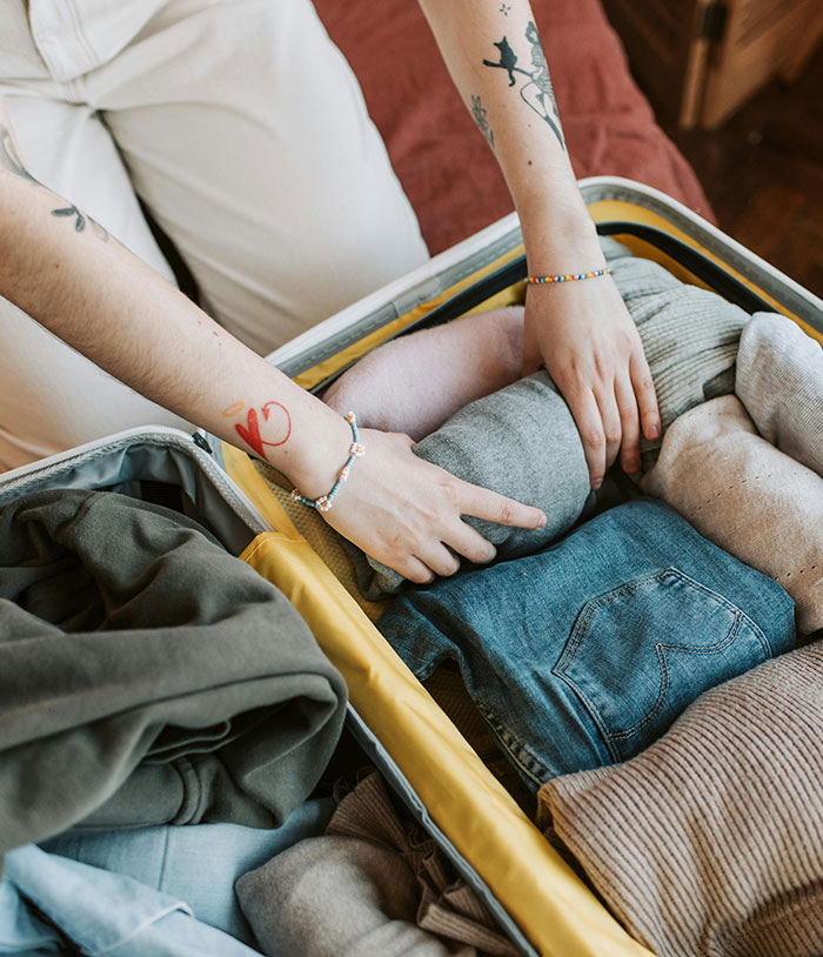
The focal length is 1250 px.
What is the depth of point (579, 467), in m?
0.948
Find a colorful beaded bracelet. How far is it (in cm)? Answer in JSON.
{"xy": [341, 474], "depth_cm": 90.8}
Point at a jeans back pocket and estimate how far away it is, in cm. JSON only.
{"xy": [654, 655], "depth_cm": 84.0}
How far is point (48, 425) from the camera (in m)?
1.097
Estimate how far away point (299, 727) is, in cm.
77.0
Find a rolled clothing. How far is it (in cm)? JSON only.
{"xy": [594, 635], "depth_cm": 86.2}
